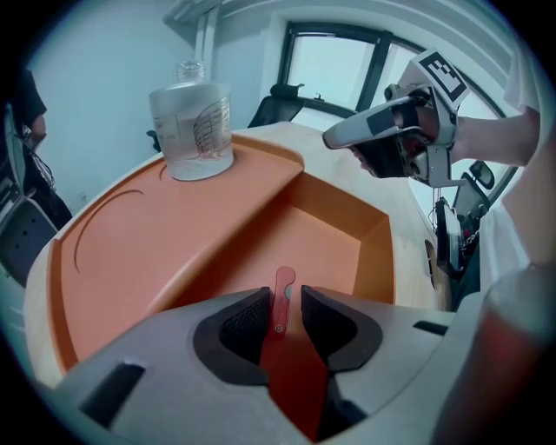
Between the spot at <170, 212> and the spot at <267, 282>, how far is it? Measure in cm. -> I'd say 9.8 cm.
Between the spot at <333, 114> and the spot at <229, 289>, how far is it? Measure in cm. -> I'd say 156.5 cm.
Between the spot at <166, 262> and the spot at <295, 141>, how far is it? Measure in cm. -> I'd say 51.5 cm.
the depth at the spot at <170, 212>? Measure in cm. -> The camera is 7.4 cm from the spot at <170, 212>.
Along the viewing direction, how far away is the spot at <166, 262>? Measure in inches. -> The spot at <166, 262> sits about 2.1 in away.
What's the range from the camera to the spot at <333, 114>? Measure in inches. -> 40.5 in or so.
